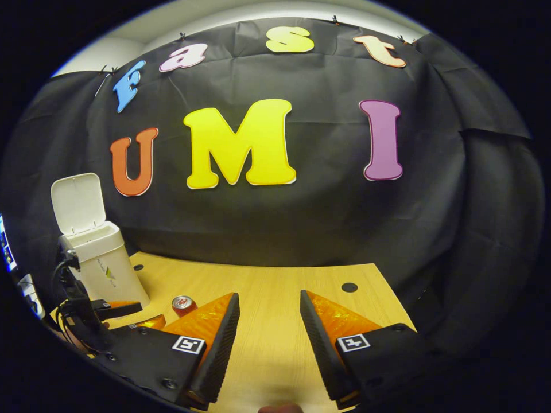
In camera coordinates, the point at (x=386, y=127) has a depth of 18.5 inches.
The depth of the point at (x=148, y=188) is 23.3 inches.
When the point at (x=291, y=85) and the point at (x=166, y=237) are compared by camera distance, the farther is the point at (x=166, y=237).
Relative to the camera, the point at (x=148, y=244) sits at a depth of 26.9 inches.
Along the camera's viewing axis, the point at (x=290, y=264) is 26.8 inches out.
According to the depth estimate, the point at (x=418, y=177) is 20.1 inches from the camera.
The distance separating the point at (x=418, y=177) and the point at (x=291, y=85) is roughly 22.4 inches.
